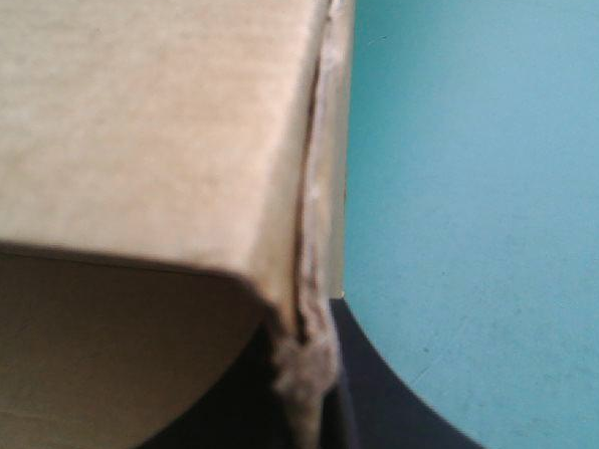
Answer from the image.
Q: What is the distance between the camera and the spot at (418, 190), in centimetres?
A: About 27.7 cm.
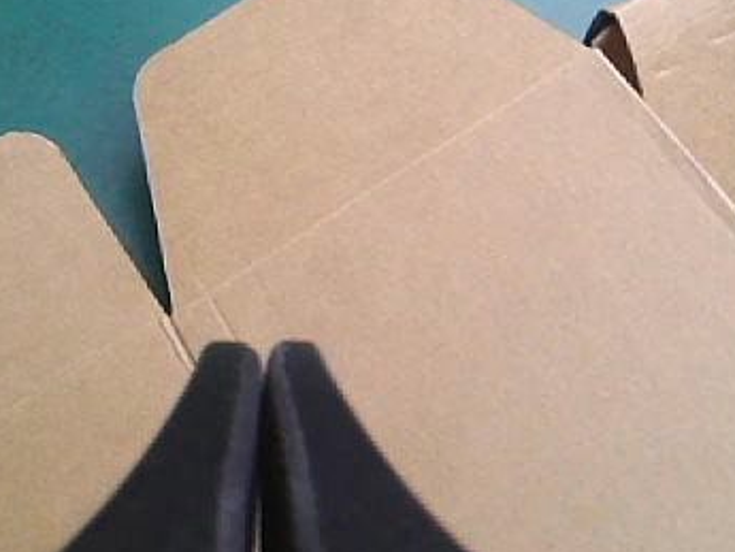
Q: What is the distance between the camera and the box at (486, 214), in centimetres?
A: About 38.1 cm.
